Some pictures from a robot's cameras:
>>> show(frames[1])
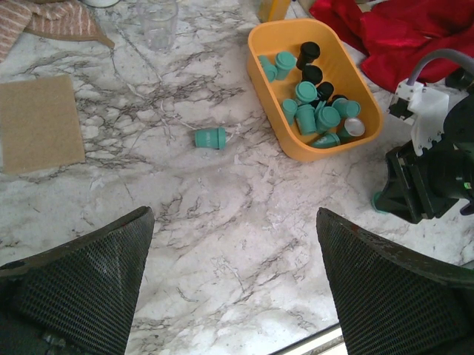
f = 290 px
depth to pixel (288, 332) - 0.370 meters
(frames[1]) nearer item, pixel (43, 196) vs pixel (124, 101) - pixel (43, 196)
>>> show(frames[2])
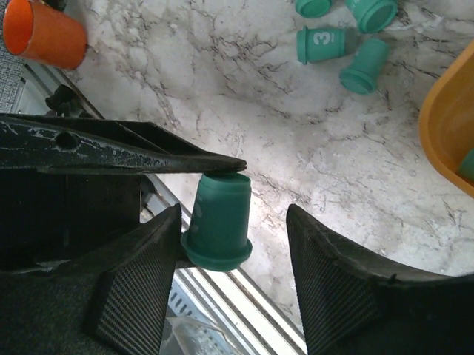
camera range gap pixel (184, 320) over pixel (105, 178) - 0.228 meters
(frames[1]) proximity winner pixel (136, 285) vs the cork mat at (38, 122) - pixel (136, 285)
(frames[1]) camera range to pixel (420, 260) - 0.082 meters
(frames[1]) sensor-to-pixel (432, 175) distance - 0.329 meters
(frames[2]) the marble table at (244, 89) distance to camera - 0.342 meters
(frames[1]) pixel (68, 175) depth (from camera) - 0.396 meters
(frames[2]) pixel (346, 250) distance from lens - 0.088 meters
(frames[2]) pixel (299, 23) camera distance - 0.308 meters
